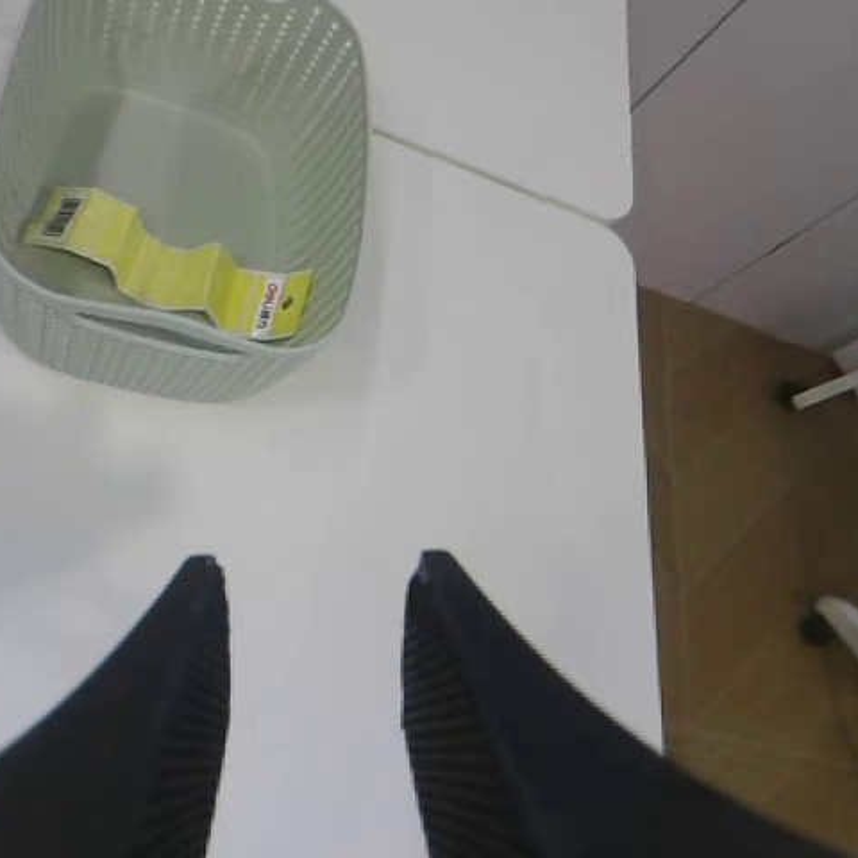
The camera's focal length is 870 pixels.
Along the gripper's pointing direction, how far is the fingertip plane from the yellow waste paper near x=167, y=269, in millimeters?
326 mm

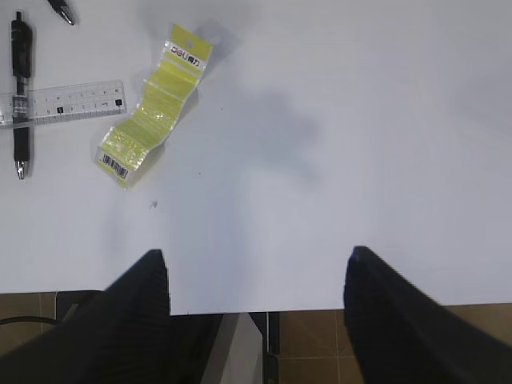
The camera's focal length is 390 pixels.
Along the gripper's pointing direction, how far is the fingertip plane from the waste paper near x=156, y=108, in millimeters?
239 mm

